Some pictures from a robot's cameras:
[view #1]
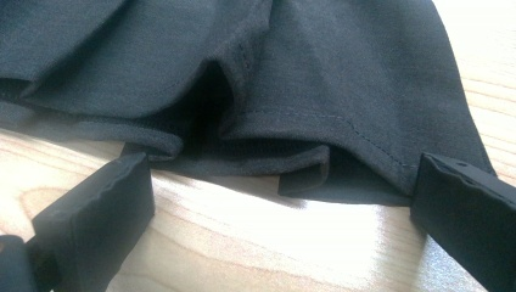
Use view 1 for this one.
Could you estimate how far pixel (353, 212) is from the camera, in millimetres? 88 mm
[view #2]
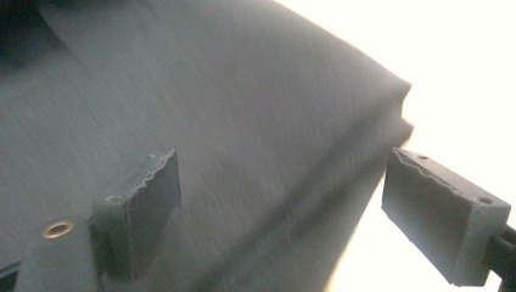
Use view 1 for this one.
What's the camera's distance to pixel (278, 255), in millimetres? 91 mm
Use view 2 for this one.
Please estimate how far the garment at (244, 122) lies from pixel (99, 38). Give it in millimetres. 120 mm
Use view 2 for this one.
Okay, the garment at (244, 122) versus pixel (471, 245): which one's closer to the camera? pixel (471, 245)
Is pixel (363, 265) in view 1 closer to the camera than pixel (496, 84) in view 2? yes
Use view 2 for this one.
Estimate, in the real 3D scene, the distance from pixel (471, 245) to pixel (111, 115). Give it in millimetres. 169 mm
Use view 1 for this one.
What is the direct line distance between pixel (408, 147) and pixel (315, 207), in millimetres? 39 mm
